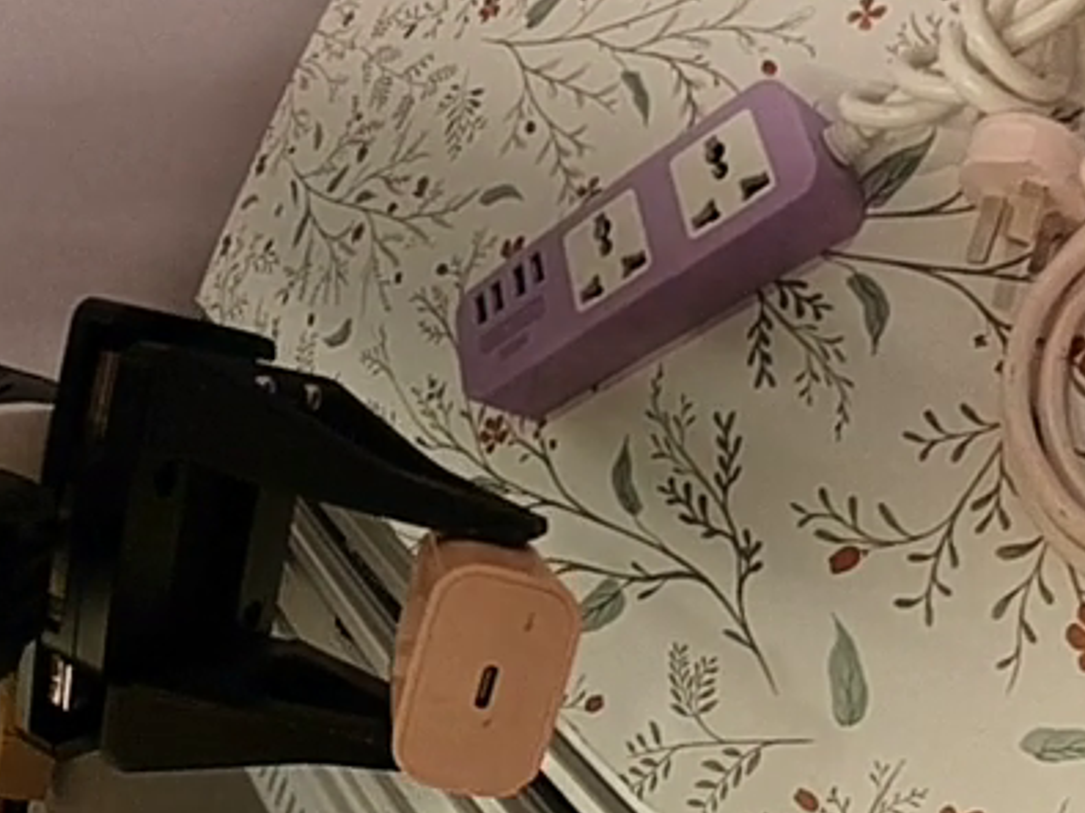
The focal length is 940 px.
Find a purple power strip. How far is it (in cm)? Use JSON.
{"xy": [732, 207], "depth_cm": 27.6}
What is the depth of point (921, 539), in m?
0.243
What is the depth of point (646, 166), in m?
0.305
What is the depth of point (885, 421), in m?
0.259
